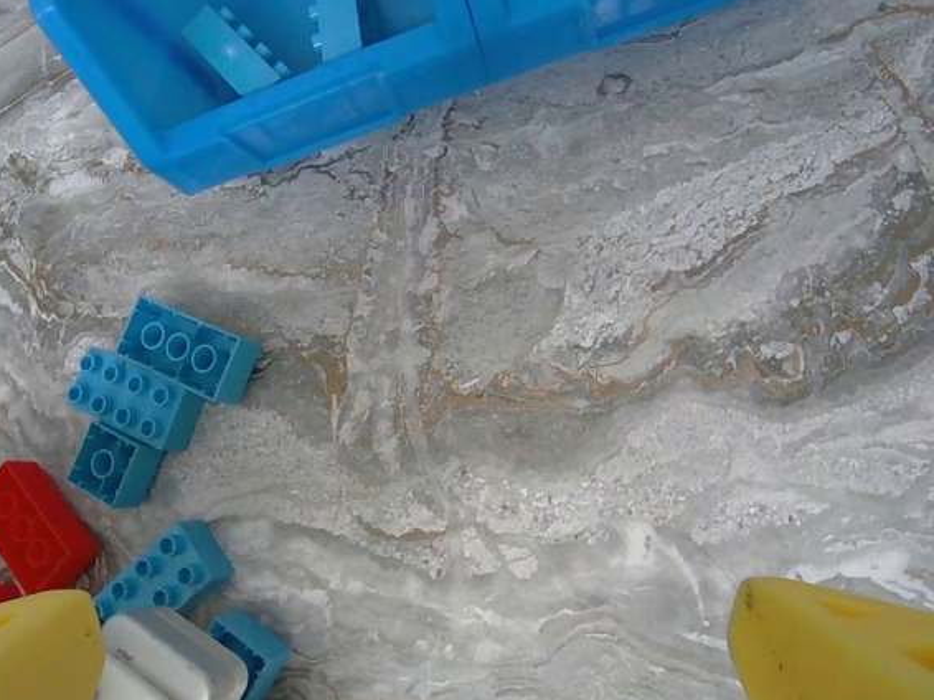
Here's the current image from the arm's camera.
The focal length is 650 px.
Prompt: Suppose the light blue lego at pixel <334, 2> and the light blue plastic brick at pixel <183, 567> swapped positions. From the camera's view, which side of the light blue lego at pixel <334, 2> would the light blue plastic brick at pixel <183, 567> sit on, left or right?
Response: right

Prompt: To help a person at the camera spot the light blue lego at pixel <334, 2>, should I tell them it's left or right of the light blue plastic brick at pixel <183, 567>?
Response: right

